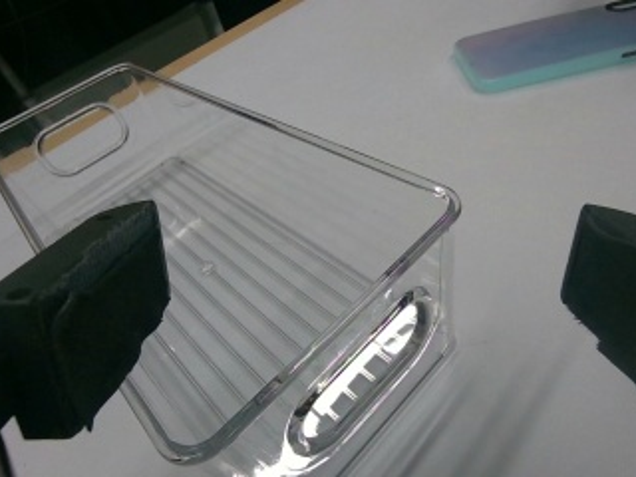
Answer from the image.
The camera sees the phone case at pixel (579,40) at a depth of 29.3 centimeters.
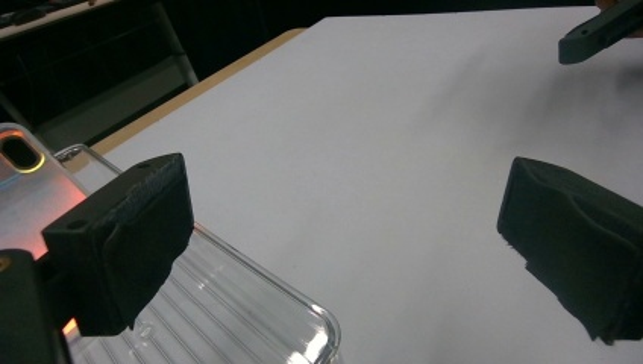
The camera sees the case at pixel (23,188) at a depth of 22.2 centimeters.
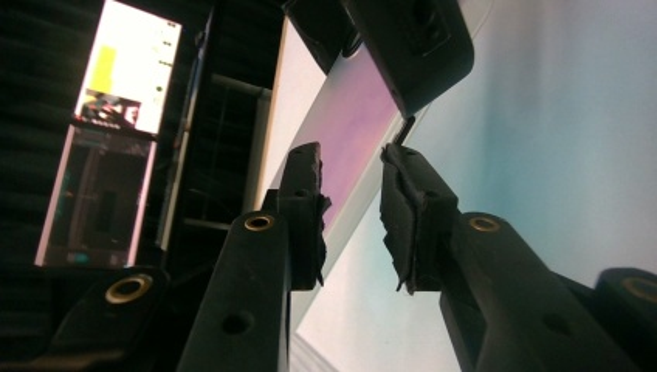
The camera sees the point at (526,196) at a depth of 14.2 centimeters.
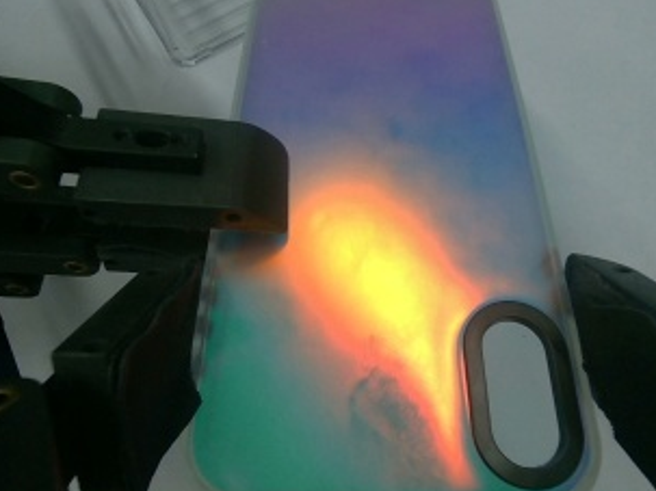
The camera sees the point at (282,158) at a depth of 9.3 centimeters.
